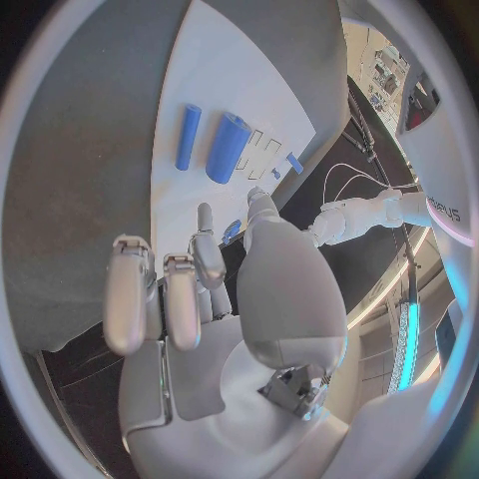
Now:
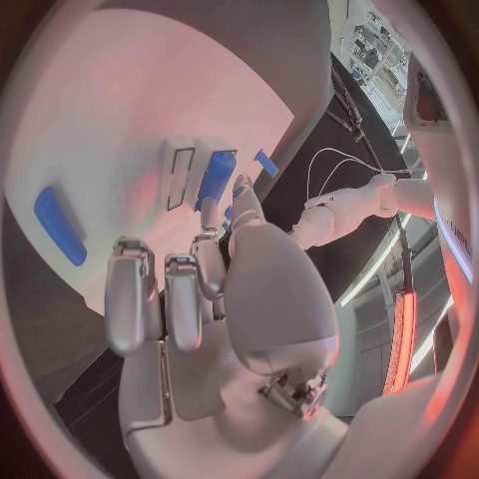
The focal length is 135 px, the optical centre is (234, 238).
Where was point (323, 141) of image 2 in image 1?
[339, 158]
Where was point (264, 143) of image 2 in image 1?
[293, 147]
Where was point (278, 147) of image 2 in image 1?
[302, 155]
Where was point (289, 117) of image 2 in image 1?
[312, 132]
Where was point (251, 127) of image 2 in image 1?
[288, 132]
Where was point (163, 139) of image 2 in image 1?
[248, 121]
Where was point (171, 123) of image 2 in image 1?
[254, 114]
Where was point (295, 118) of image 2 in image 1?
[317, 134]
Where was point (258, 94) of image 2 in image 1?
[295, 111]
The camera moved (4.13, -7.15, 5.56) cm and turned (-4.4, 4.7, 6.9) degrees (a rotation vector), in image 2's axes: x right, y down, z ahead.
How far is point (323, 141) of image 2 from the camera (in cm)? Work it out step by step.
In image 1: (339, 158)
Lens distortion: too large to triangulate
Depth ≈ 49.4 cm
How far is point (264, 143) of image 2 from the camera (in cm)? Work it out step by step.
In image 1: (293, 147)
Lens distortion: too large to triangulate
Depth ≈ 21.4 cm
